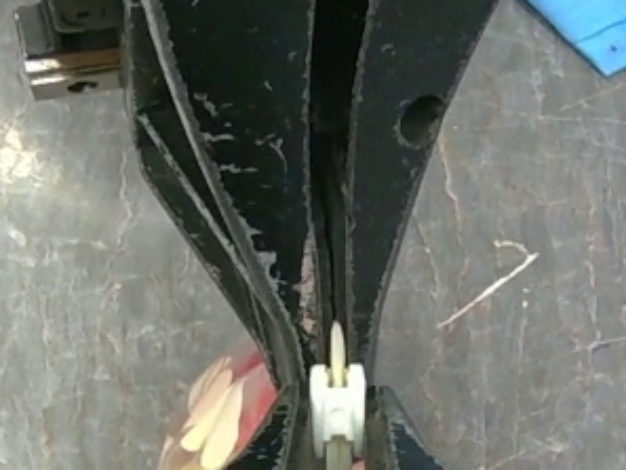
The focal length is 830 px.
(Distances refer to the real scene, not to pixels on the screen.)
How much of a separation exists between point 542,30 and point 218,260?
1.106ft

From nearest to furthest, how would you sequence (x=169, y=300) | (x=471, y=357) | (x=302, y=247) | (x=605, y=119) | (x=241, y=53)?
(x=241, y=53) → (x=302, y=247) → (x=169, y=300) → (x=471, y=357) → (x=605, y=119)

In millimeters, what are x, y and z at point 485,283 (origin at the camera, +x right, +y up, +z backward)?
(90, -25, -422)

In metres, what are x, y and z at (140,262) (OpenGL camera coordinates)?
(-0.080, -0.013, -0.386)

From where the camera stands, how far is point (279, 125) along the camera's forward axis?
0.119m

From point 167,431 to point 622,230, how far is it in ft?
0.867

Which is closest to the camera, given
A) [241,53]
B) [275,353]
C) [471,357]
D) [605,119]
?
[241,53]

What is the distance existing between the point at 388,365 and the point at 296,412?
0.930 ft

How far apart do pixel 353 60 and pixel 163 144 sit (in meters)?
0.056

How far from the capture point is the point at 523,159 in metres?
0.439

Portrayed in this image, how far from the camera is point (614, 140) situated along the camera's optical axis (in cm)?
45.4

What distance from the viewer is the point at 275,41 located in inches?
4.15

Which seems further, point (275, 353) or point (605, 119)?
point (605, 119)

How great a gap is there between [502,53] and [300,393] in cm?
34.9

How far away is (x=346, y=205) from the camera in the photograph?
0.133 m

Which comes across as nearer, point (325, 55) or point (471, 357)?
point (325, 55)

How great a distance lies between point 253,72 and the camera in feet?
0.359

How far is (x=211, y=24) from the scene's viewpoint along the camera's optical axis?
10.0 cm

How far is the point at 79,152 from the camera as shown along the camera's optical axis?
388 millimetres

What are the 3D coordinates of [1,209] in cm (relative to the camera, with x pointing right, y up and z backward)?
(-13.9, 1.1, -37.6)

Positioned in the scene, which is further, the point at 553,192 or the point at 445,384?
the point at 553,192

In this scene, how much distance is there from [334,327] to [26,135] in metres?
0.281

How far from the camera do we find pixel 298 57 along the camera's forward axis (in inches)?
4.30
